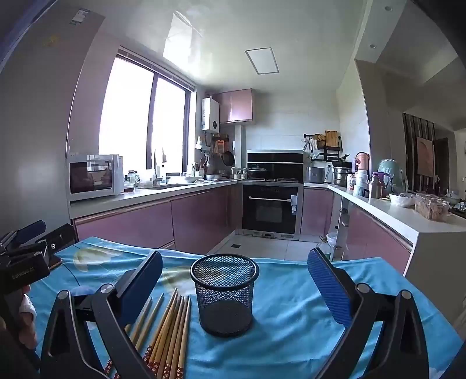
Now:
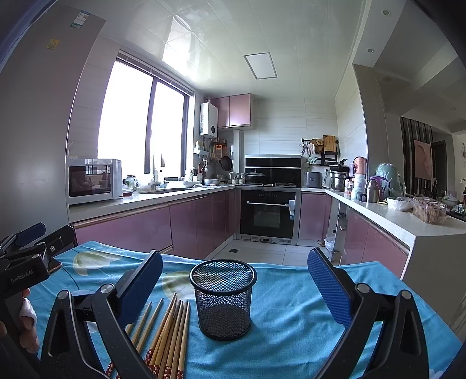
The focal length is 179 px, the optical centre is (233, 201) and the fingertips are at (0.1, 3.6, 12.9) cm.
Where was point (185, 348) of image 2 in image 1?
[185, 345]
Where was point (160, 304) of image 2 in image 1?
[161, 299]
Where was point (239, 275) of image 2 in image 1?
[241, 270]
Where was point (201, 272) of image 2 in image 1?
[202, 267]
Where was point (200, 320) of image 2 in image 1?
[201, 316]
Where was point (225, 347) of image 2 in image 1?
[226, 344]
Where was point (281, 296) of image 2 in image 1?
[283, 291]
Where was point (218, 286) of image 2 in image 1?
[219, 281]
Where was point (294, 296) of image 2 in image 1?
[297, 292]
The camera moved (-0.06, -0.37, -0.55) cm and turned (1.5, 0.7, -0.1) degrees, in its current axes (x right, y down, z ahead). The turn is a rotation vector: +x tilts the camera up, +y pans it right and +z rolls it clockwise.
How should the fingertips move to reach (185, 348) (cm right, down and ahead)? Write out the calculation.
Match in image 1: (185, 345)
Lens distortion: too large to triangulate
Estimated depth: about 17.5 cm
Right of the camera: about -6.6 cm
Down from the camera: about 19.9 cm
From the fingertips = (right, down, depth) - fingertips = (-6.6, 19.9, 17.5) - (0.1, 3.6, 12.9) = (-6.7, 16.3, 4.6) cm
Between the fingers? no
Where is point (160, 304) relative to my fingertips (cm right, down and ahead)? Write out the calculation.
Match in image 1: (161, 299)
Lens distortion: too large to triangulate
Estimated depth: about 26.7 cm
Right of the camera: about -13.2 cm
Down from the camera: about 18.6 cm
From the fingertips = (right, down, depth) - fingertips = (-13.2, 18.6, 26.7) - (0.1, 3.6, 12.9) = (-13.3, 15.0, 13.8) cm
Between the fingers? no
